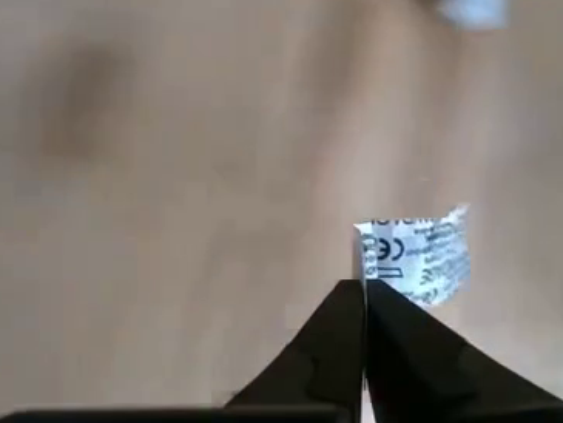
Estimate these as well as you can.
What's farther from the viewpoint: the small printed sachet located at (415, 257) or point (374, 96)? point (374, 96)
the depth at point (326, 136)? approx. 17.5 cm
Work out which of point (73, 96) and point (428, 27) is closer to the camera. point (73, 96)
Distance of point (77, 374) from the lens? approx. 12.1 cm
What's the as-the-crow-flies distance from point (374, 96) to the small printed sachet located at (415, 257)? approx. 9.6 cm
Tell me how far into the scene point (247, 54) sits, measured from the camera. approx. 15.9 cm
